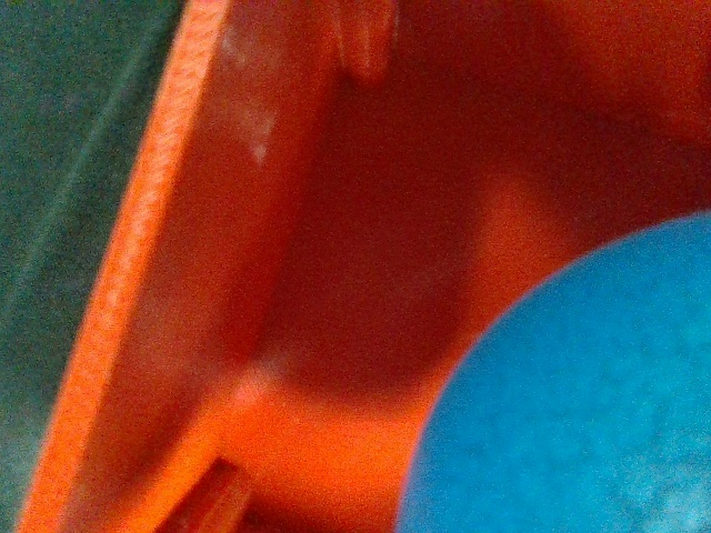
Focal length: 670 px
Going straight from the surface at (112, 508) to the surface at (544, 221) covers nine centimetres.
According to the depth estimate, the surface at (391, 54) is thirteen centimetres from the camera.
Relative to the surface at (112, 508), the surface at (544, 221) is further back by six centimetres.
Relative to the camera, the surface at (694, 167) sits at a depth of thirteen centimetres.
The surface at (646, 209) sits thirteen centimetres from the camera.
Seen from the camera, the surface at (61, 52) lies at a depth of fourteen centimetres.
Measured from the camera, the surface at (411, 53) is thirteen centimetres away.
